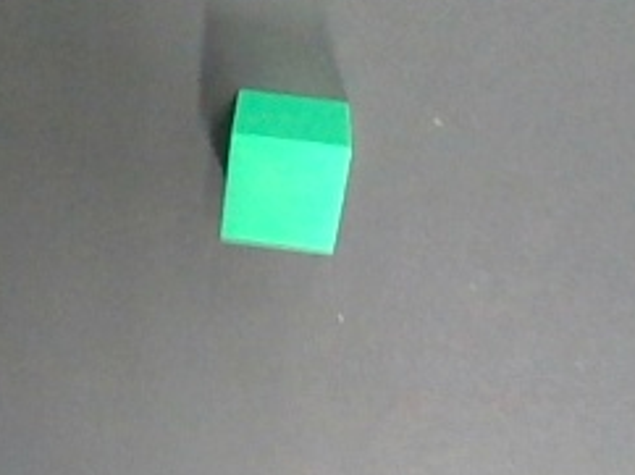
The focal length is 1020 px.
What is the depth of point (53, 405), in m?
0.404
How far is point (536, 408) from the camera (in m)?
0.383
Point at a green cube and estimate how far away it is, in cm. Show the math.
Pixel: (292, 143)
Edge pixels: (278, 248), (296, 94)
Size in pixels = √((296 - 278)² + (248 - 94)²) = 155 px
True size ≈ 4.8 cm
Depth = focal length · true size / size in pixels = 1020 · 4.8 / 155 = 31.6 cm
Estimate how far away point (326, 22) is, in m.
0.303
